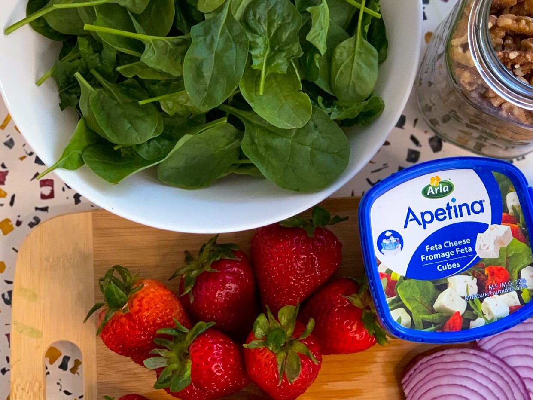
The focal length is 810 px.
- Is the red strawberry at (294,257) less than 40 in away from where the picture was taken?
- yep
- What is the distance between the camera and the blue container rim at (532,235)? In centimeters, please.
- roughly 47.4 cm
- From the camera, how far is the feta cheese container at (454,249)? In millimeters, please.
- roughly 471 mm
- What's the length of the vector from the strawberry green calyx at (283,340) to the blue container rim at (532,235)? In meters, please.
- roughly 0.159 m
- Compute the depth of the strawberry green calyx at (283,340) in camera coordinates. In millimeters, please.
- roughly 461 mm
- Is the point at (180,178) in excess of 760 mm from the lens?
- nope
